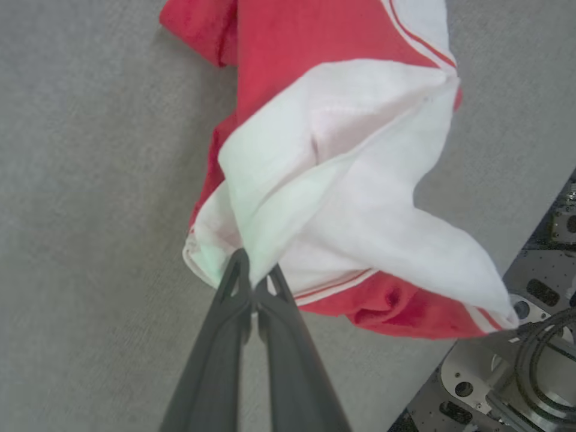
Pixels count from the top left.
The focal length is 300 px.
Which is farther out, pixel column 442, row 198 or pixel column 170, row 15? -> pixel column 442, row 198
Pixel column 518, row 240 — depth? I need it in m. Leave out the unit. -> 0.233
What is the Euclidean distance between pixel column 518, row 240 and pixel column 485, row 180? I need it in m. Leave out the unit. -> 0.056
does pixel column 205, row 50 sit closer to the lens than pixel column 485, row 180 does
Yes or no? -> Yes
